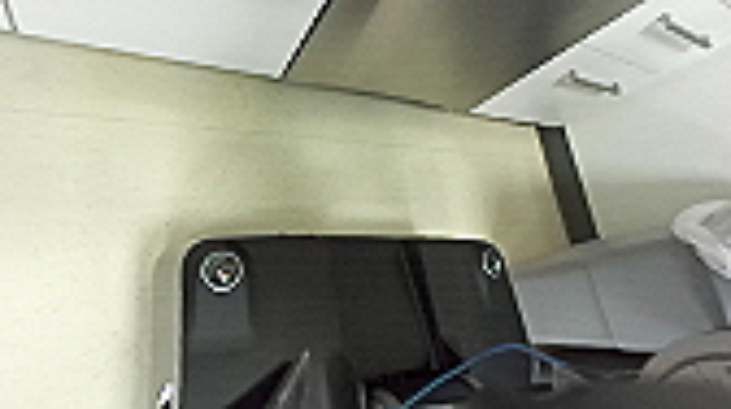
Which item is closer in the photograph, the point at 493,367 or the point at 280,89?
the point at 493,367

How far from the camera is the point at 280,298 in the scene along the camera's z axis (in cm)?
57.5

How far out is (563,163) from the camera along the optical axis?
148.7 centimetres

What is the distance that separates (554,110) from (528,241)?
45.7cm

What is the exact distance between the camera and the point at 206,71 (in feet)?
3.040

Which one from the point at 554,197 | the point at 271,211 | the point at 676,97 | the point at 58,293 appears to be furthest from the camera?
the point at 554,197

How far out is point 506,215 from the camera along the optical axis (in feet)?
4.431

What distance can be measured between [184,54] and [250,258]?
1.565 ft

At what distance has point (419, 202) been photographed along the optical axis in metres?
1.163

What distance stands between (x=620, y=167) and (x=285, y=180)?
1.126 m

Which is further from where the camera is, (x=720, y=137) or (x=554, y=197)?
(x=554, y=197)

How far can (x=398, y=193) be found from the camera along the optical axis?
1129 millimetres

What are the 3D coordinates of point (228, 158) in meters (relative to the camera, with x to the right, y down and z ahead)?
(-0.309, -0.102, 0.891)

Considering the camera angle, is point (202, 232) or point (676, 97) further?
point (676, 97)

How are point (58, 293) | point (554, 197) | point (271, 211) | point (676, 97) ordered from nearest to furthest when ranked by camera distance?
point (58, 293) → point (271, 211) → point (676, 97) → point (554, 197)

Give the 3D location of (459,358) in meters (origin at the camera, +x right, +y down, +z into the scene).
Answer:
(0.162, 0.269, 0.683)

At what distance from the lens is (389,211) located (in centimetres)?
109.4

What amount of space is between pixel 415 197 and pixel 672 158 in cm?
80.8

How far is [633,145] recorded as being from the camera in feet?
4.266

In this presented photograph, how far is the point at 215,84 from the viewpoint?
0.927m

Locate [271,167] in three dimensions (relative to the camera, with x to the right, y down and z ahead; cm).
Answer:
(-22.2, -8.7, 94.2)

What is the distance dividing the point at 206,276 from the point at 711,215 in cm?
93.8

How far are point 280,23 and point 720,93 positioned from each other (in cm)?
121.2
